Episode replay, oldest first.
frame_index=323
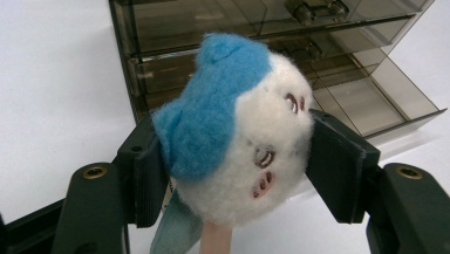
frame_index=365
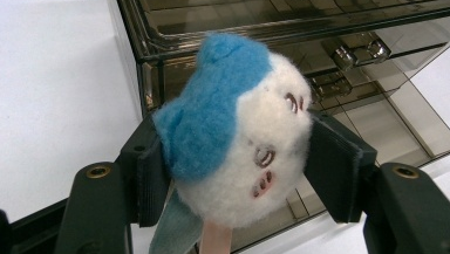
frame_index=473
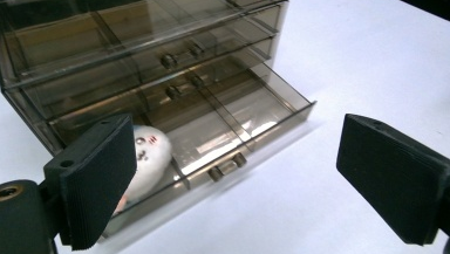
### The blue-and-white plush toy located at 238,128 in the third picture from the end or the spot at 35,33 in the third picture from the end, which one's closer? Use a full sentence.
Of the two, the spot at 35,33 in the third picture from the end and the blue-and-white plush toy located at 238,128 in the third picture from the end, the one nearest the camera is the blue-and-white plush toy located at 238,128 in the third picture from the end.

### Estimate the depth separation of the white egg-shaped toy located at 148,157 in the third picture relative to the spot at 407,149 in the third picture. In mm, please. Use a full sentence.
The additional distance from the camera to the white egg-shaped toy located at 148,157 in the third picture, beyond the spot at 407,149 in the third picture, is 120 millimetres.

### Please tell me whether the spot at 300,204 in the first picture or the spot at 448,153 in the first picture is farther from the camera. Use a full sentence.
Comparing the spot at 300,204 in the first picture with the spot at 448,153 in the first picture, the object at greater depth is the spot at 448,153 in the first picture.

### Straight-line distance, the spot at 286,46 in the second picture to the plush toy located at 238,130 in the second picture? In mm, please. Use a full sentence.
From the spot at 286,46 in the second picture to the plush toy located at 238,130 in the second picture it is 62 millimetres.

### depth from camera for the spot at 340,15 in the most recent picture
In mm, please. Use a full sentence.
The estimated depth of the spot at 340,15 in the most recent picture from the camera is 440 millimetres.

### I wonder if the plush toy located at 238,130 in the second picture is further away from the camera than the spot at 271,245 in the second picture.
no

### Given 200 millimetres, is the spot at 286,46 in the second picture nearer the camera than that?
yes

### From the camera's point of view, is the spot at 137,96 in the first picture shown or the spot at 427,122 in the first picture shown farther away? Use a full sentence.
For the spot at 427,122 in the first picture shown versus the spot at 137,96 in the first picture shown, the deeper object is the spot at 427,122 in the first picture shown.

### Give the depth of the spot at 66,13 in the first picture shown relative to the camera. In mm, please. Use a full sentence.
The range from the camera to the spot at 66,13 in the first picture shown is 248 millimetres.

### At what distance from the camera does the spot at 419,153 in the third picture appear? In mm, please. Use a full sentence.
The distance from the camera to the spot at 419,153 in the third picture is 71 millimetres.

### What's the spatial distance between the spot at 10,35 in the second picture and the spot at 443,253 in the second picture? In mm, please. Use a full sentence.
The straight-line distance between the spot at 10,35 in the second picture and the spot at 443,253 in the second picture is 285 millimetres.

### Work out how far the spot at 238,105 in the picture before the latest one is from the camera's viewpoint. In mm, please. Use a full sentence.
From where the picture was taken, the spot at 238,105 in the picture before the latest one is about 70 millimetres away.

